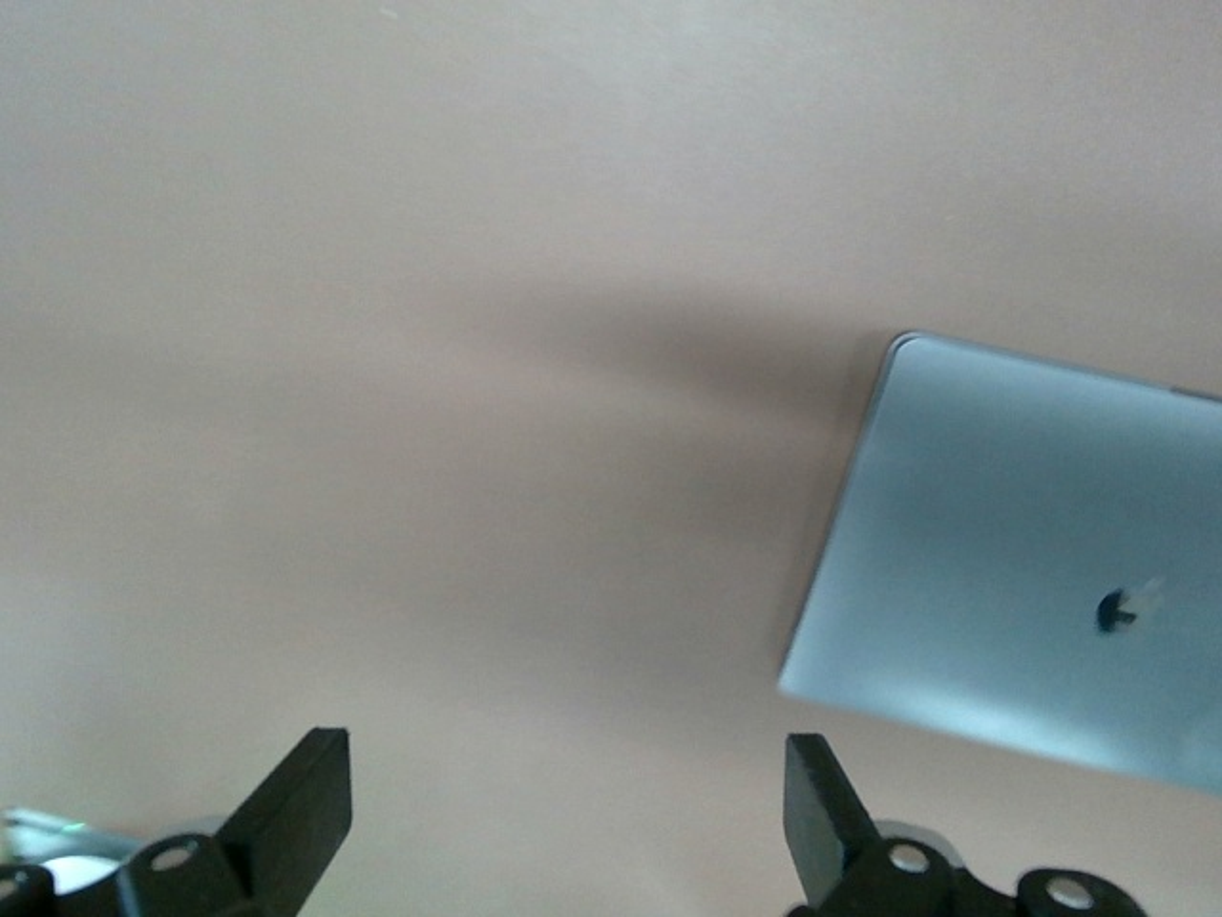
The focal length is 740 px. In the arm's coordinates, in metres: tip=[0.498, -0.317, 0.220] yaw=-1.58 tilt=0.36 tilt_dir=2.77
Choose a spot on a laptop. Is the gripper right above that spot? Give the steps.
Laptop: at (1016, 587)
Where the gripper would land: (652, 407)
Gap right in the picture ≈ 0.187 m
Gap up in the picture ≈ -0.090 m
Picture right, in the arm's axes = (cos(yaw), sin(yaw)) = (cos(-1.58), sin(-1.58)) = (-0.009, -1.000)
Picture up, in the arm's axes = (-sin(yaw), cos(yaw)) = (1.000, -0.009)
Move = gap right · picture right + gap up · picture up = 0.187 · (-0.009, -1.000) + (-0.090) · (1.000, -0.009) = (-0.092, -0.186) m
Target = tip + move = (0.498, -0.317) + (-0.092, -0.186) = (0.406, -0.503) m
Distance to move = √((-0.092)² + (-0.186)²) = 0.208 m
Lined up (within 0.02 m)? 0.208 ≥ 0.02, so no
